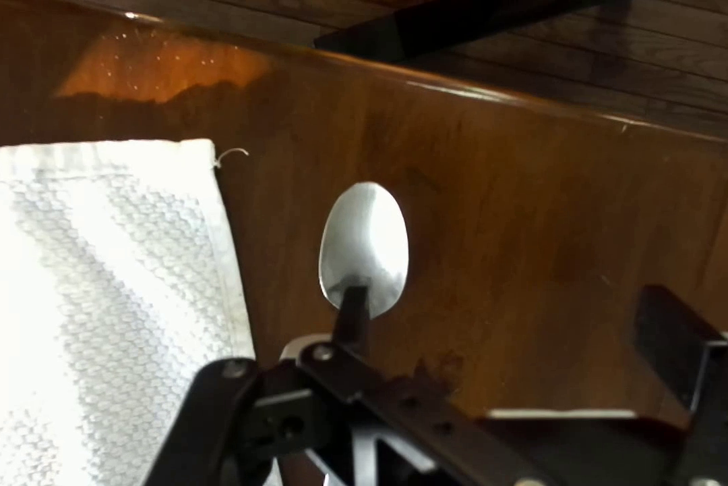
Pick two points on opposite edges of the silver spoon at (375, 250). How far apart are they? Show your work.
Physical span ≈ 3.4 cm
Edges: (321, 243), (408, 255)
Span in pixels = √((408 - 321)² + (255 - 243)²) = 88 px
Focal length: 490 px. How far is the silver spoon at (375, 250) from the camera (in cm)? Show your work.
Depth = focal length × physical span / span in pixels = 490 × 3.4 / 88 = 18.9 cm
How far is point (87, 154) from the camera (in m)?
0.185
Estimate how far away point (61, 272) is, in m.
0.189
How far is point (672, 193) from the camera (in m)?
0.194
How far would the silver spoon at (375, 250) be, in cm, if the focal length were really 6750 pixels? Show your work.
Depth = focal length × physical span / span in pixels = 6750 × 3.4 / 88 = 260.8 cm
